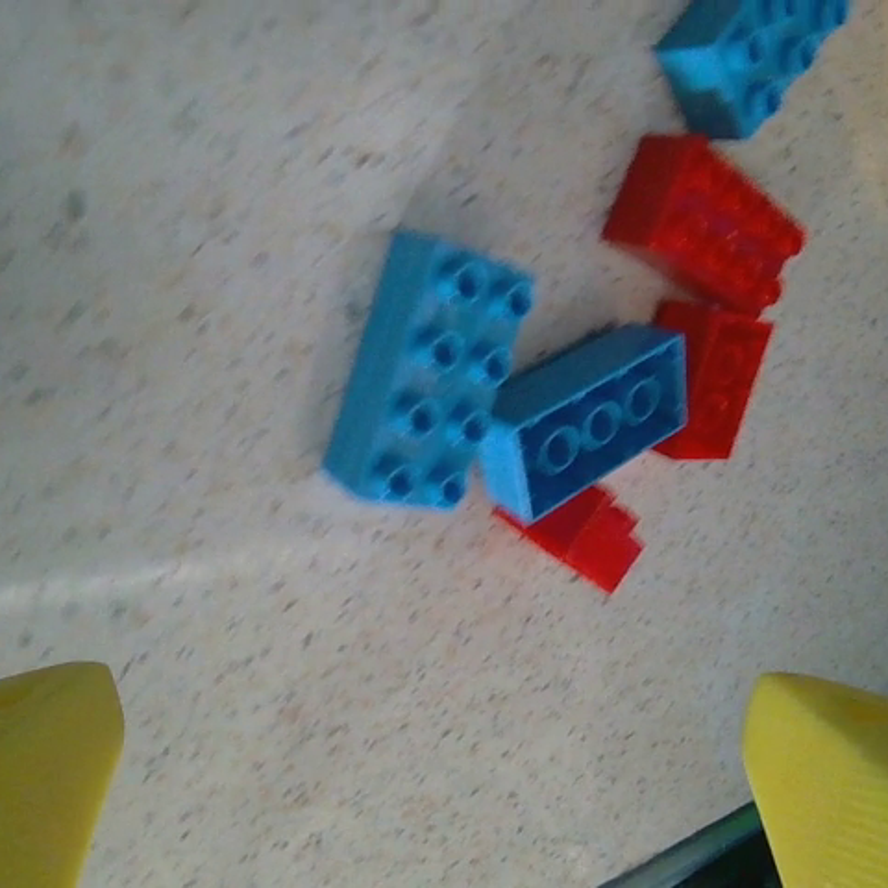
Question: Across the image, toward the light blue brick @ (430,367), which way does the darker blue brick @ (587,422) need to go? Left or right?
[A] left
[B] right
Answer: A

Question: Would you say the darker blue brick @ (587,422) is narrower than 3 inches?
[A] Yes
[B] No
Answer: A

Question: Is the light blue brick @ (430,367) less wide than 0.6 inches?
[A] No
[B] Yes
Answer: A

